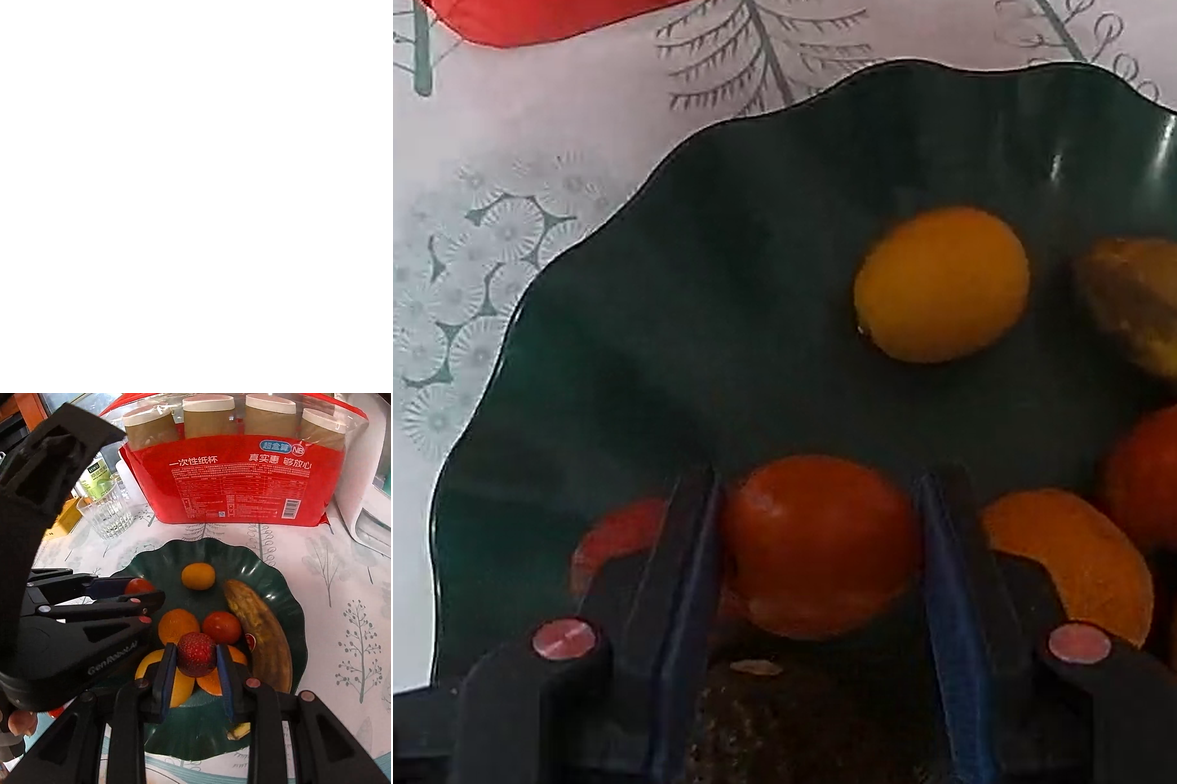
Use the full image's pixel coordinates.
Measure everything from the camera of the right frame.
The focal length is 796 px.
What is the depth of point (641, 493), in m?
0.159
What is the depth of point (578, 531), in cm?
15.3
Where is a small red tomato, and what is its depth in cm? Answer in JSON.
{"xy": [820, 545], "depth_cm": 10.7}
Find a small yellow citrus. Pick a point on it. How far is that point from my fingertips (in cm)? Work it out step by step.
Where the fingertips would meet: pixel (806, 500), depth ≈ 13.1 cm
Small yellow citrus: pixel (939, 285), depth ≈ 15.5 cm
Forward = object depth − fingertip depth = 15.5 − 13.1 = 2.4 cm
Right of the fingertips ≈ 2.6 cm
Down from the fingertips ≈ -3.6 cm
Straight-line distance = √(forward² + right² + down²) = √(2.4² + 2.6² + (-3.6)²) = 5.0 cm
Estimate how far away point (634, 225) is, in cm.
16.7
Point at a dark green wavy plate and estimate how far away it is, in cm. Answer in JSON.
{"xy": [763, 219], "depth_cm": 17.4}
